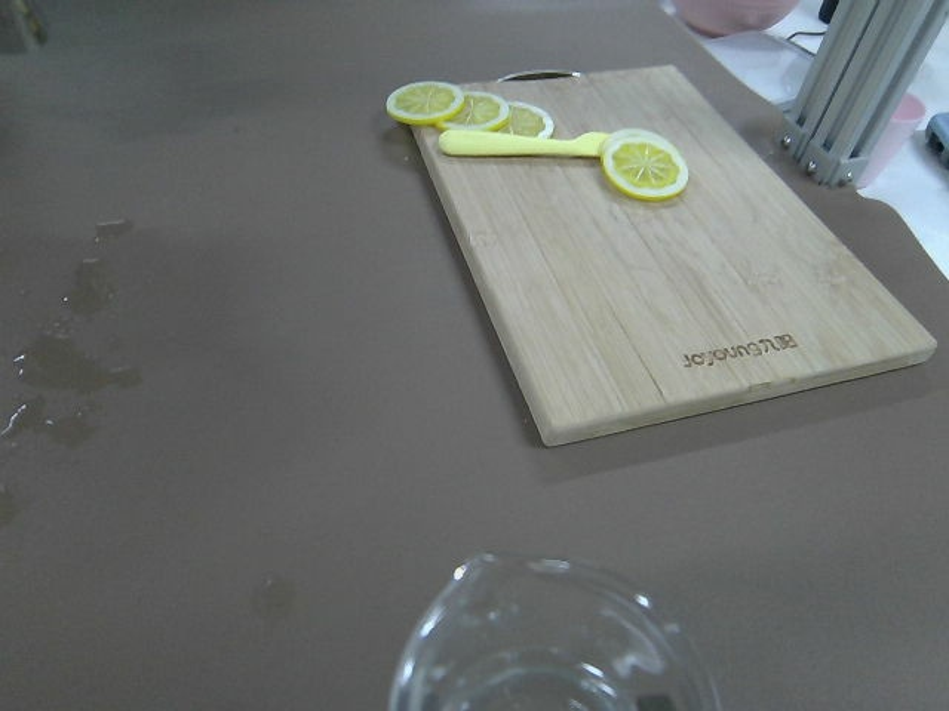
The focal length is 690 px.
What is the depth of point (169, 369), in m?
0.36
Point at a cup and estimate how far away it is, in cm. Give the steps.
Pixel: (525, 633)
Opposite edges: (414, 632), (681, 632)
Span in pixels = 681 − 414 = 267 px
True span ≈ 11.2 cm
Depth = focal length × true span / span in pixels = 690 × 11.2 / 267 = 28.9 cm
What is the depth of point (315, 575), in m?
0.29
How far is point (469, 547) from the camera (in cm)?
30.9
